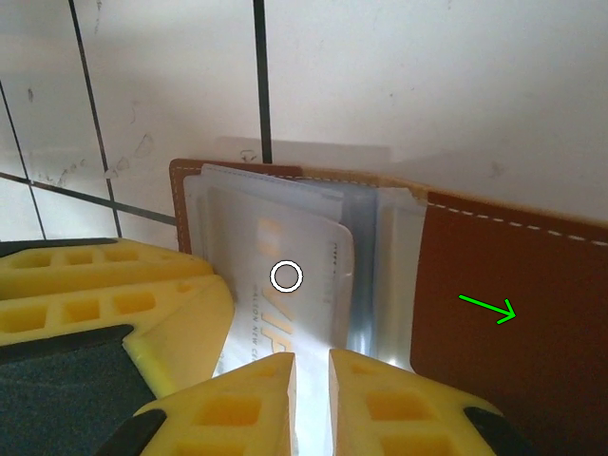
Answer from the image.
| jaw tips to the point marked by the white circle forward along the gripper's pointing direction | 2 cm |
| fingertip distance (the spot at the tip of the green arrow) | 5 cm |
